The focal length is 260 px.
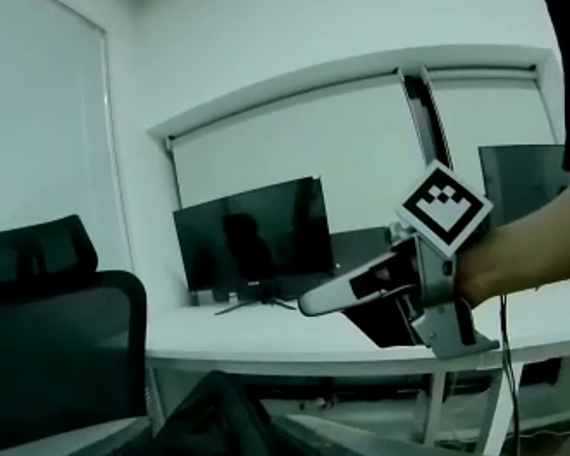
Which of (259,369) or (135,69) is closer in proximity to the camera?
(259,369)

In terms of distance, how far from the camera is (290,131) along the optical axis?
1445 mm

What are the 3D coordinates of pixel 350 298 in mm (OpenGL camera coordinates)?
(64, -65, -248)

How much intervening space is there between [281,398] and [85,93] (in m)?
2.082

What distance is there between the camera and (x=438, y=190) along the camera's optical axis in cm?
23.2

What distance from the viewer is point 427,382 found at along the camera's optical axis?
1.437 m

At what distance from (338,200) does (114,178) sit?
110.6cm

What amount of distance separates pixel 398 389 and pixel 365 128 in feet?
5.079

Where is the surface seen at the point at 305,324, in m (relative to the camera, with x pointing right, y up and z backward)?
(0.071, -0.284, -0.759)

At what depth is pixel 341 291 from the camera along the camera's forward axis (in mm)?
252

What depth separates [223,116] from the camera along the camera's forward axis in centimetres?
151.3

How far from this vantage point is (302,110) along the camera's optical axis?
1441mm

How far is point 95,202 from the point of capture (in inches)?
36.99

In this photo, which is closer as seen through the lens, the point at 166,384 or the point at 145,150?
the point at 166,384

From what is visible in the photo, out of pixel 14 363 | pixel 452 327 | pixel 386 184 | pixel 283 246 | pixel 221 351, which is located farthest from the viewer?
pixel 386 184

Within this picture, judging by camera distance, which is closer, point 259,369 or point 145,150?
point 259,369

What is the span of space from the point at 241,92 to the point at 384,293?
4.576 feet

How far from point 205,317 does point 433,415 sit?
3.751 ft

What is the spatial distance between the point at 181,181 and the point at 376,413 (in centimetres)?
181.3

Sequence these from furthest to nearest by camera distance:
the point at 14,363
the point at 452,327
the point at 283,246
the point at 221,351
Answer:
1. the point at 283,246
2. the point at 221,351
3. the point at 14,363
4. the point at 452,327

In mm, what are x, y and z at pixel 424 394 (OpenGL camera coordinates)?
(913, -945, -1365)

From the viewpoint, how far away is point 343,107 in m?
1.408

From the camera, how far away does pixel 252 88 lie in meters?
1.357
